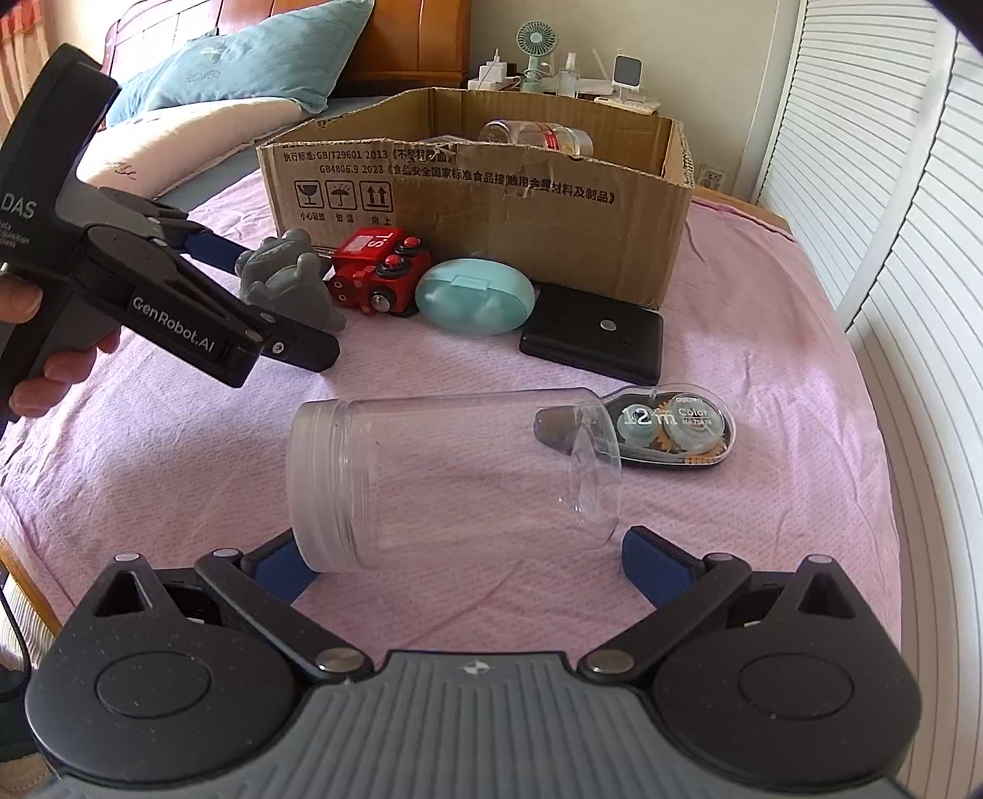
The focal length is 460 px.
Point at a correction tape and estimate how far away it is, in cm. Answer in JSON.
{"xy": [676, 428], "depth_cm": 17.4}
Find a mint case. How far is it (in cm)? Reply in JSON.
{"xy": [473, 295], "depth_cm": 21.0}
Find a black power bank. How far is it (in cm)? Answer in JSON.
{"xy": [593, 338], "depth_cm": 20.9}
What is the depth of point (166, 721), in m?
0.04
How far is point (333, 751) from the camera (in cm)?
3.9
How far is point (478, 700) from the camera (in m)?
0.05
